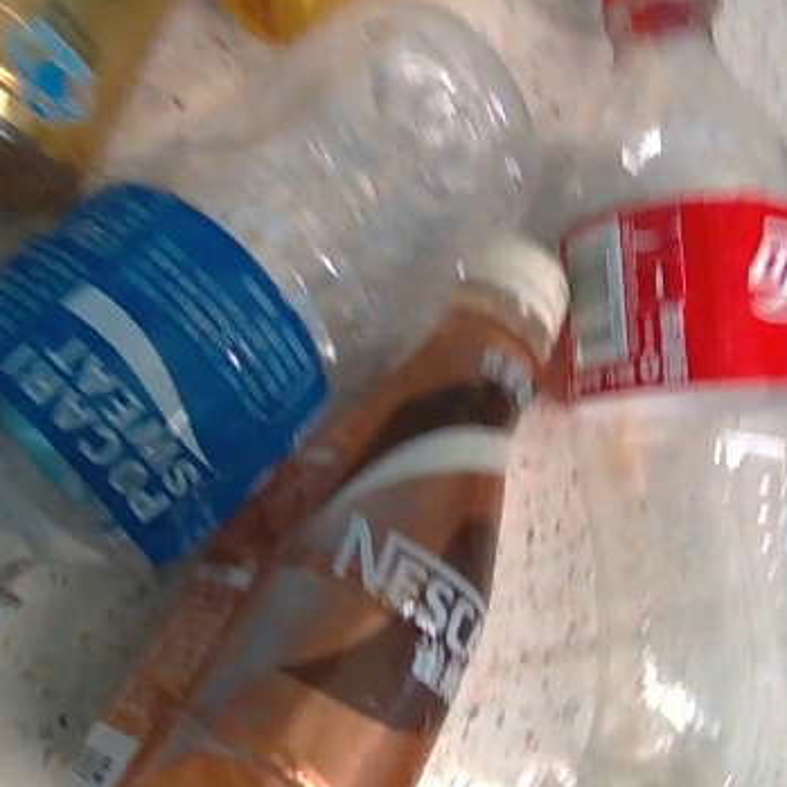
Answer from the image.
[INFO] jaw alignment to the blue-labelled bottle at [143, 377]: 1.6 inches to the left, then 0.5 inches up
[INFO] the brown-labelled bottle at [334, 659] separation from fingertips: 2.5 inches
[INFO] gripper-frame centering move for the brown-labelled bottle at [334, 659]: 0.4 inches to the left, then 1.4 inches down
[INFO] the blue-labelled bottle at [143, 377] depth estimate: 5.5 inches
